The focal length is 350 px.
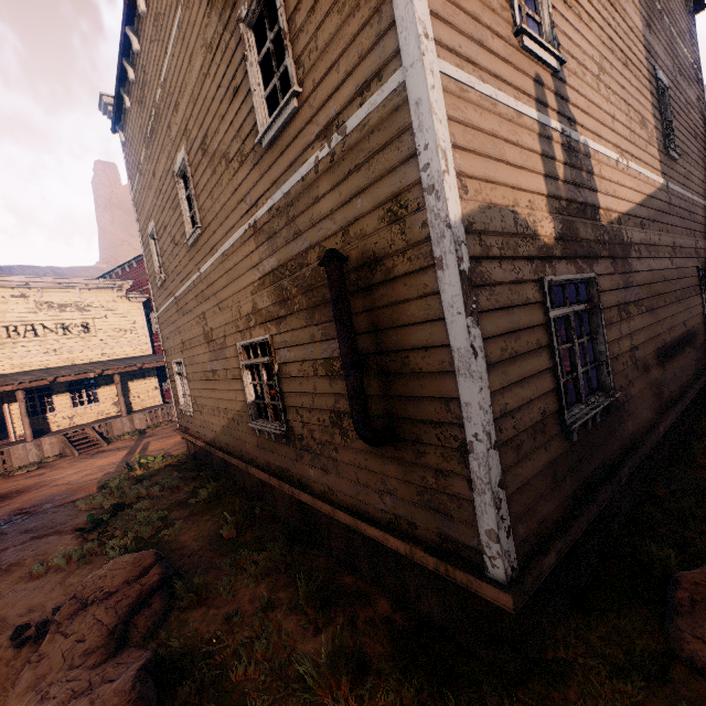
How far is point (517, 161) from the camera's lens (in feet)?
10.9

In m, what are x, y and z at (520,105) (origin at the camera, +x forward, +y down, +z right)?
(3.41, -2.40, 1.62)

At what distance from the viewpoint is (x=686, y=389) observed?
21.9 feet

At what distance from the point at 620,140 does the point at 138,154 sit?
1162 centimetres

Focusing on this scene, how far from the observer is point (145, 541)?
6.64 meters

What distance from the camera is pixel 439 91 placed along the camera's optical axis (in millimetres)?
2615

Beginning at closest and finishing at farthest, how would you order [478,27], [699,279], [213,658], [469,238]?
1. [469,238]
2. [478,27]
3. [213,658]
4. [699,279]

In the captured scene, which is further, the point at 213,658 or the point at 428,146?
the point at 213,658

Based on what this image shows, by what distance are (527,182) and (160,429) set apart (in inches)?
806

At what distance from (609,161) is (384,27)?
400 cm

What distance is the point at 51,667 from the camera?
3.87m

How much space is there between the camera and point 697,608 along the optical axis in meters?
3.17

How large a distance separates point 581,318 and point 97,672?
6.48 m

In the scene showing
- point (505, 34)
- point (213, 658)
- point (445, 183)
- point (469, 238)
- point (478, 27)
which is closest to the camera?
point (445, 183)

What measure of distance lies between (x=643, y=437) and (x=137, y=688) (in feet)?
21.3

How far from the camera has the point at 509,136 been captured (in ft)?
10.7

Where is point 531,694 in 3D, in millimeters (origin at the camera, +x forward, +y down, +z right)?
(2867, 2773, 1447)

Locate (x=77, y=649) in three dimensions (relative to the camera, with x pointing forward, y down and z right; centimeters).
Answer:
(401, 336, -312)

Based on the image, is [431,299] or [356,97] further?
[356,97]

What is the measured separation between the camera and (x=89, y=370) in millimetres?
17828

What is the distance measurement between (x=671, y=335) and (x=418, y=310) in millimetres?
6186

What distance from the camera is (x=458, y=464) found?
9.54ft

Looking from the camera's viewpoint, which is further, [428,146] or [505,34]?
[505,34]
